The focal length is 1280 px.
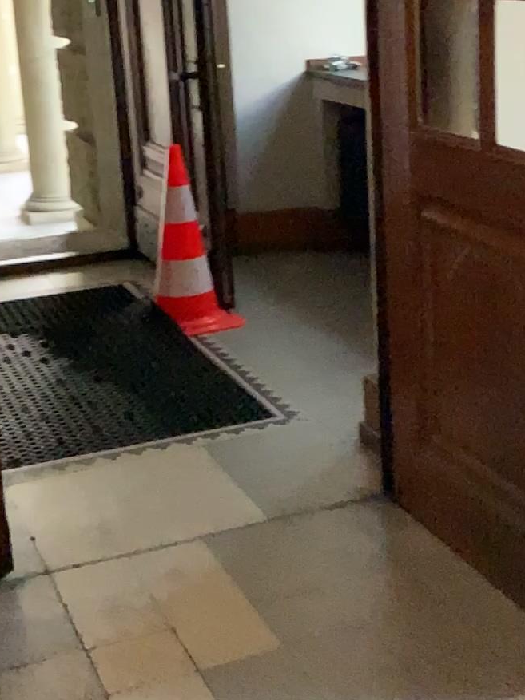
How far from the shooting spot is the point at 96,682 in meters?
2.77

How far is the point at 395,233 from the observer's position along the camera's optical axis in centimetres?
321

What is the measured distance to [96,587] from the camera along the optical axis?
316cm

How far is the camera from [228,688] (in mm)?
2705

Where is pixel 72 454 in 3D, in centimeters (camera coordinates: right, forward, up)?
(-58, 397, -32)

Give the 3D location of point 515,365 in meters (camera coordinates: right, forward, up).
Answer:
(0.56, 2.81, -0.03)

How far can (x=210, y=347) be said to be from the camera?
16.3ft

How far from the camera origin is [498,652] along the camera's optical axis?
274 cm

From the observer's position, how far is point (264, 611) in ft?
9.86

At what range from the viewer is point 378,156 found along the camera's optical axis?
3273 millimetres

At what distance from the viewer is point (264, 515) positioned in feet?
11.5
